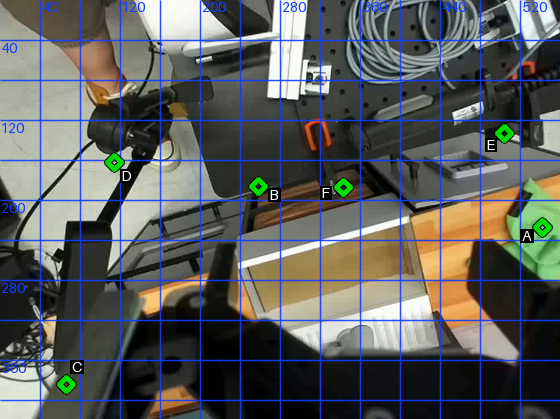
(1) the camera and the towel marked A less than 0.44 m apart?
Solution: nope
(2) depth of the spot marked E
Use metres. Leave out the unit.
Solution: 0.619
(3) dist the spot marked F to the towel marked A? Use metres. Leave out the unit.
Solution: 0.494
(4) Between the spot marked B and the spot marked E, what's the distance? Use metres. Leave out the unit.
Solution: 0.366
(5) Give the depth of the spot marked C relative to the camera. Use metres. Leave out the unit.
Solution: 0.085
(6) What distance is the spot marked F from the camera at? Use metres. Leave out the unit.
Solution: 1.154
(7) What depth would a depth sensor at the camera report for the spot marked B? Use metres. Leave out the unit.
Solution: 0.619
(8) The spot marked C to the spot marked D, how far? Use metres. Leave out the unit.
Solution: 1.358
